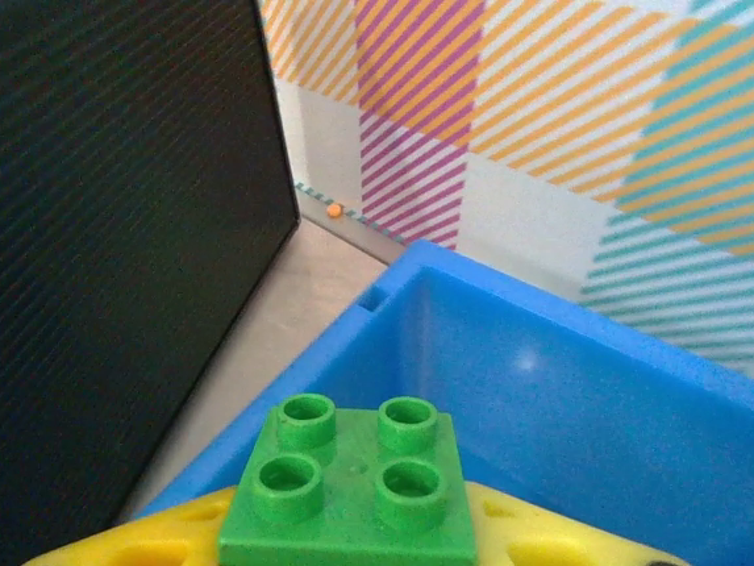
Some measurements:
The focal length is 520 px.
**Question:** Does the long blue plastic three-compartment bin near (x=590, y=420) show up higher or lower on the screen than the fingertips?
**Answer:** The long blue plastic three-compartment bin near (x=590, y=420) is higher in the camera image.

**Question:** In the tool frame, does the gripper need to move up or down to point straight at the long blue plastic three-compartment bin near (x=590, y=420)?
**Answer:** It's down in the gripper's frame.

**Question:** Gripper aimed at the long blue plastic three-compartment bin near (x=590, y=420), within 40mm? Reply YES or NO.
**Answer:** NO

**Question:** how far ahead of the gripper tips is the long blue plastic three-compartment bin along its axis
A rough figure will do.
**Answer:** Close to 82mm.

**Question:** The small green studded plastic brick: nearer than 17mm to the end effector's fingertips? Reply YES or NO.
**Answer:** NO

